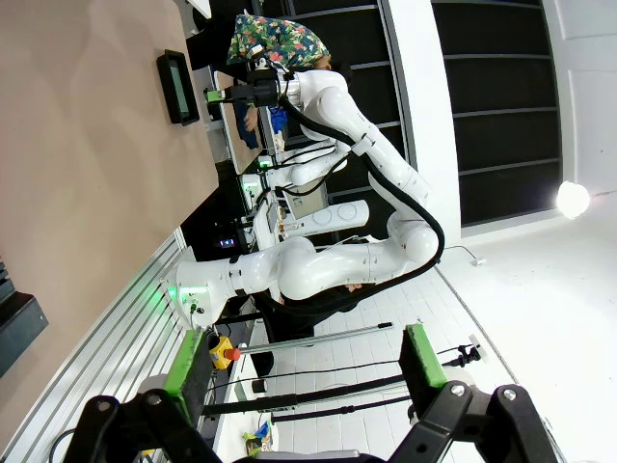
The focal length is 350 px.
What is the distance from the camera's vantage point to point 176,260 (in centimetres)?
95.8

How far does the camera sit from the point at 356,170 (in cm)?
484.7

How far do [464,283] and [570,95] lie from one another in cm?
364.9

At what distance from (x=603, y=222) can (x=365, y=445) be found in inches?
203.35

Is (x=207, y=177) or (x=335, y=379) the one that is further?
(x=335, y=379)

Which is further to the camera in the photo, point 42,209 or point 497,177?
point 497,177

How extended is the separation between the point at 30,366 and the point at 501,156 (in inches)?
224.88

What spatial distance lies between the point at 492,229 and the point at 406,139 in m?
2.00

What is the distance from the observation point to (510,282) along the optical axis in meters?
3.74

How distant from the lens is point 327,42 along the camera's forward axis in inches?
166.93

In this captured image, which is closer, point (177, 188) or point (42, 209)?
point (42, 209)

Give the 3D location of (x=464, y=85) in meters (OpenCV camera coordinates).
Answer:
(2.255, -2.180, 4.338)

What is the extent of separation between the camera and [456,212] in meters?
4.80

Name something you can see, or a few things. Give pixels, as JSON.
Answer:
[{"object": "tray", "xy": [179, 87]}]

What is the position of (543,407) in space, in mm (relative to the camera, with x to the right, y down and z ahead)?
(1902, 1372, 2107)

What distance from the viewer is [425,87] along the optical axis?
4.21m

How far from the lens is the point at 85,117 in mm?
398

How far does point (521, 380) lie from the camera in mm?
2435
